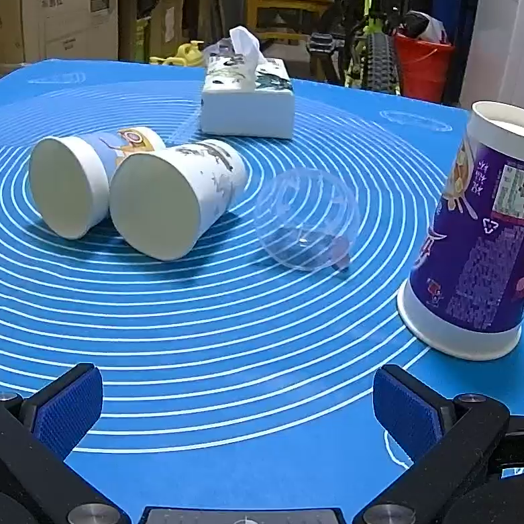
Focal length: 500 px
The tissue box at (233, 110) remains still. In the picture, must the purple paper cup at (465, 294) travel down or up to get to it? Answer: Up.
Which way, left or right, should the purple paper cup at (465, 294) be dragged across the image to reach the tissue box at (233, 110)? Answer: Left.
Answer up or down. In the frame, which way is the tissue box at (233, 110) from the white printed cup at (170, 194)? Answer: Up.
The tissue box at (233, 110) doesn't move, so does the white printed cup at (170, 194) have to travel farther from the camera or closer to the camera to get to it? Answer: Farther.
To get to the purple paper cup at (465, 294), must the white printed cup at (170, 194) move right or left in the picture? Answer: Right.
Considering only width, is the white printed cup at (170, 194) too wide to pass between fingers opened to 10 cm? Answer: No.
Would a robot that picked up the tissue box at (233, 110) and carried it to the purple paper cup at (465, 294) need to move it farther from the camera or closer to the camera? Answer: Closer.
